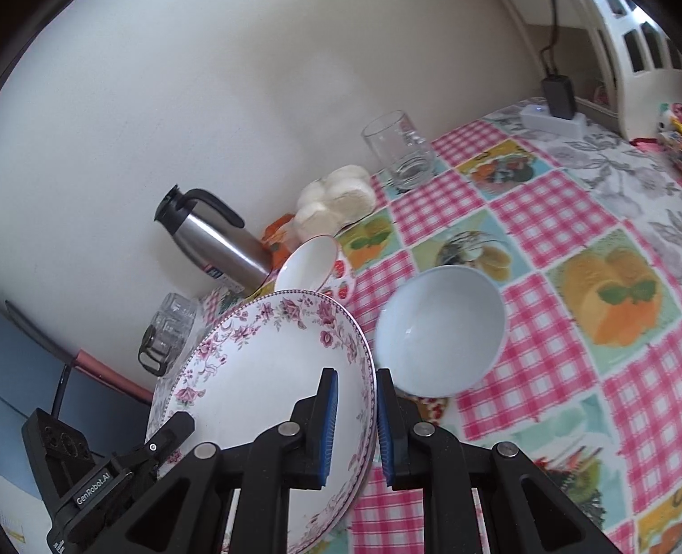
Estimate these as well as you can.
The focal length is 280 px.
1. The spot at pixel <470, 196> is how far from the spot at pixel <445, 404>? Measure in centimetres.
26.5 cm
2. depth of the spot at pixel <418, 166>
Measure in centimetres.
40.0 cm
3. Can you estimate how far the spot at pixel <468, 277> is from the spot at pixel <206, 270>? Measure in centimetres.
48.9 cm
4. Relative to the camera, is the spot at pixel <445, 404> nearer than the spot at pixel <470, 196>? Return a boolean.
true
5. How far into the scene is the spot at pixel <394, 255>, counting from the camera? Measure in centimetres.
35.9 cm
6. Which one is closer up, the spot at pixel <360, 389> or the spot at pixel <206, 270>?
the spot at pixel <360, 389>
